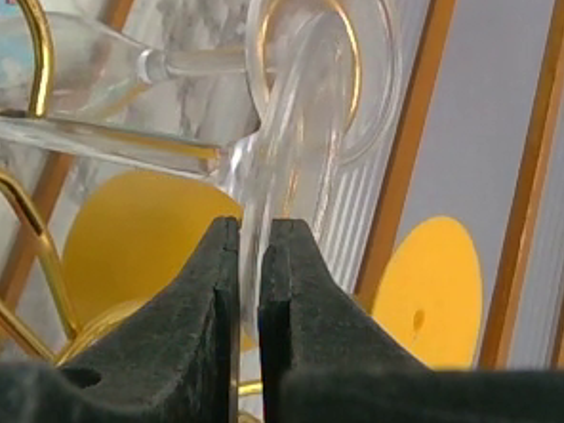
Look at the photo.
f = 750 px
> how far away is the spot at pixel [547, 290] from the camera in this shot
About 40.5cm from the camera.
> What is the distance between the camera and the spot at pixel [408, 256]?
Depth: 25.4cm.
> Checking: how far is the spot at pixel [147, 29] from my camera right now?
53.4cm.
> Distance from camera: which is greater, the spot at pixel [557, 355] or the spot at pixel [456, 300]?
My answer is the spot at pixel [557, 355].
